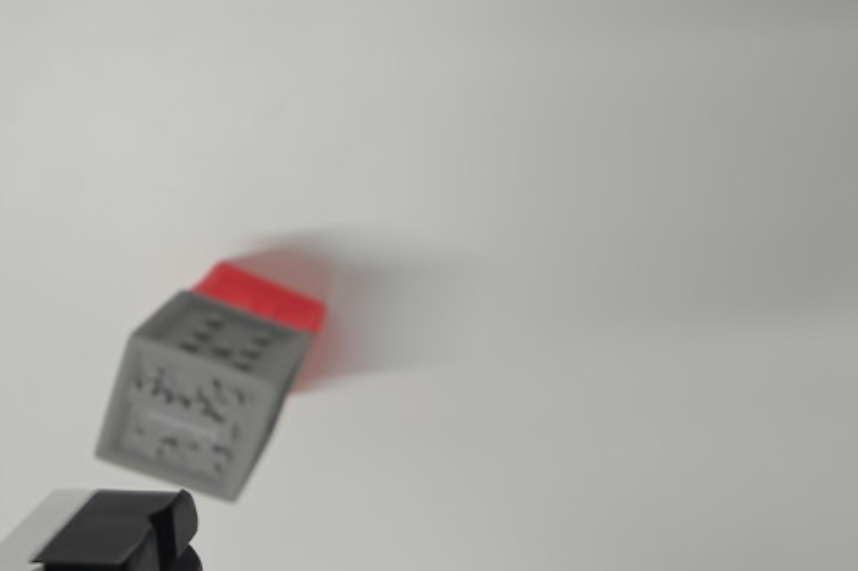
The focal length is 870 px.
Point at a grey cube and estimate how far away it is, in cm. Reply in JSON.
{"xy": [199, 393], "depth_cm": 32.6}
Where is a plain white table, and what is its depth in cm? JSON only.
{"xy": [718, 218], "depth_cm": 42.0}
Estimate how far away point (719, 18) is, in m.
0.392
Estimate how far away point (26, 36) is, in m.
0.384
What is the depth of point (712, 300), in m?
0.434
